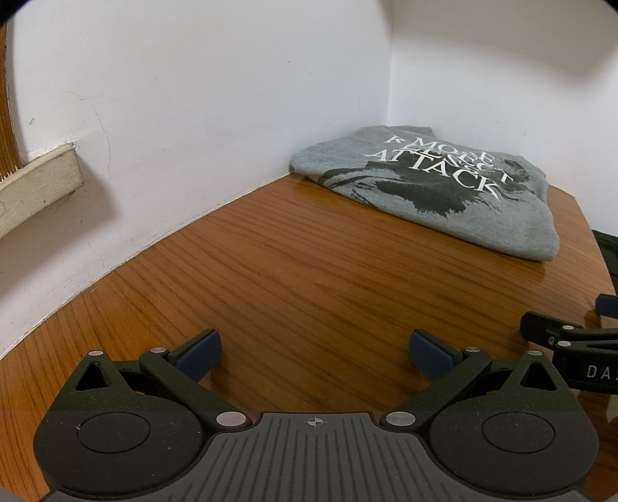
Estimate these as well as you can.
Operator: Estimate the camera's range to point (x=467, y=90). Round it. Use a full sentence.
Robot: From the viewpoint of this photo, point (x=467, y=90) is 42 centimetres away.
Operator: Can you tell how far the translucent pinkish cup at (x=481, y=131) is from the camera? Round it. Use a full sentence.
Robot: This image doesn't seem to have a translucent pinkish cup in it.
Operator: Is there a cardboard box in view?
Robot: no
